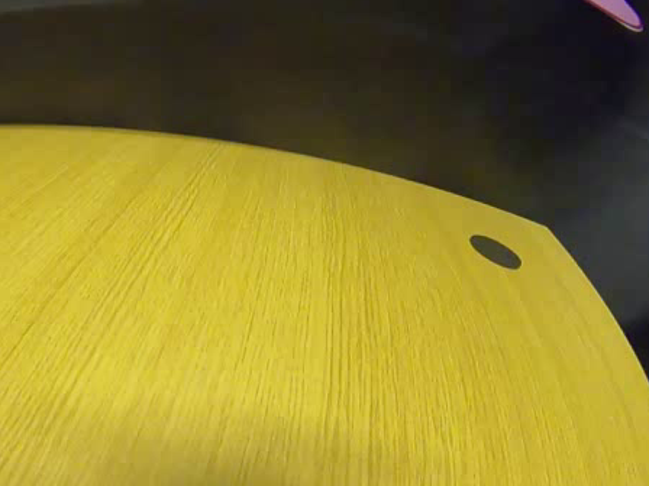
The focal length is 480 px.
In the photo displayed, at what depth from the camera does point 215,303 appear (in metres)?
0.261

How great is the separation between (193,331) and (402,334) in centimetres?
13.2

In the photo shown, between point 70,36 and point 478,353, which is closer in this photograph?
point 478,353

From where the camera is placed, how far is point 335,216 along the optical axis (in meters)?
0.416

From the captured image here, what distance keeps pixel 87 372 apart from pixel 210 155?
1.132 feet

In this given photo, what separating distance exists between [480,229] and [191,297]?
0.358 m

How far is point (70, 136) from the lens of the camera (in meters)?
0.466

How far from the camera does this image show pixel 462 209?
544 mm

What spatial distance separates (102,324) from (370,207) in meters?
0.301

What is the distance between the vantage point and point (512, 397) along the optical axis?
10.58 inches

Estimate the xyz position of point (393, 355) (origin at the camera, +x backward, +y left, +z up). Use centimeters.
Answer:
(-26.7, -4.3, -7.0)

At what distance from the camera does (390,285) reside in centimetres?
33.5

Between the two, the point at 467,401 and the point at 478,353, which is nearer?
the point at 467,401

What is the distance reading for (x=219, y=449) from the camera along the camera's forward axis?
174 millimetres

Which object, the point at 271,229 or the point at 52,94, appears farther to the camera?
the point at 52,94

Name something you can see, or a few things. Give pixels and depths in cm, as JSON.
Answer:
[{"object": "light wood-grain desktop", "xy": [202, 307], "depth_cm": 25.5}]

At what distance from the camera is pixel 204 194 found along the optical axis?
1.278 ft

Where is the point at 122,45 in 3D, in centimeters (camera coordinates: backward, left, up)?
(-43.6, 18.4, 25.7)
